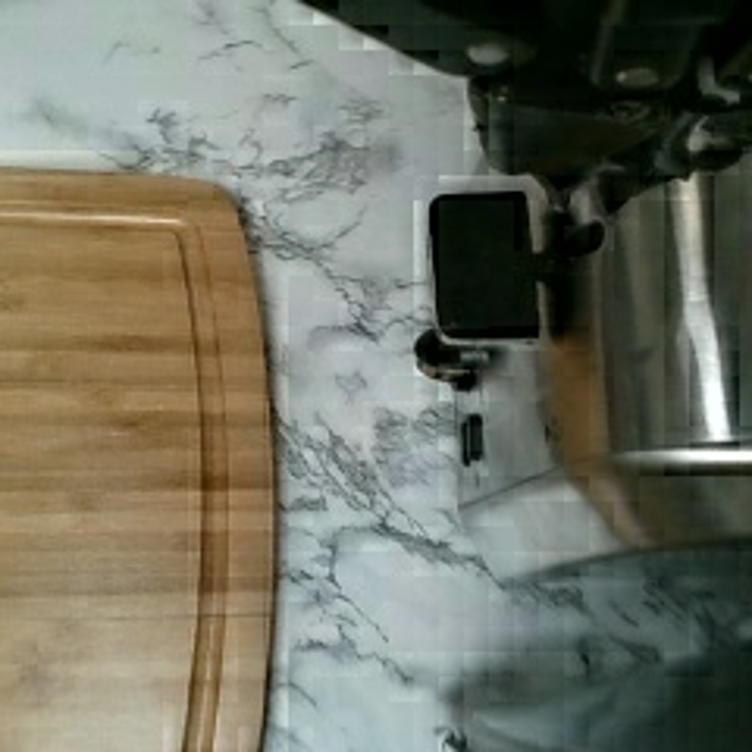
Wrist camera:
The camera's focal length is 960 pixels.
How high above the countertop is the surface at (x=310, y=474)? 0.0 centimetres
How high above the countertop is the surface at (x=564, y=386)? 14.8 centimetres
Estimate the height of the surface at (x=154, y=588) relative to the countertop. 1.7 centimetres
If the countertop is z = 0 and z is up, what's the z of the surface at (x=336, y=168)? 0.0 centimetres
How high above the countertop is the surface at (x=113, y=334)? 1.7 centimetres
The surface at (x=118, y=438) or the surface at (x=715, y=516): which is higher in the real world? The surface at (x=715, y=516)
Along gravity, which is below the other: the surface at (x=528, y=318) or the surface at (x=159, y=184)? The surface at (x=159, y=184)
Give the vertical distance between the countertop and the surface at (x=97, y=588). 1.7 centimetres
